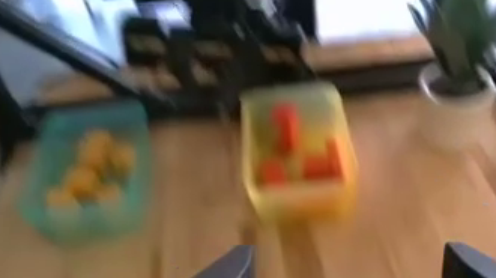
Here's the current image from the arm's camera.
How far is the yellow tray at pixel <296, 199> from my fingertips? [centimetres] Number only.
43.3
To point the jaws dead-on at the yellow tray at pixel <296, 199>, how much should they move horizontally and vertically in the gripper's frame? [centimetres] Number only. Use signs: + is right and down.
[-2.3, 15.4]
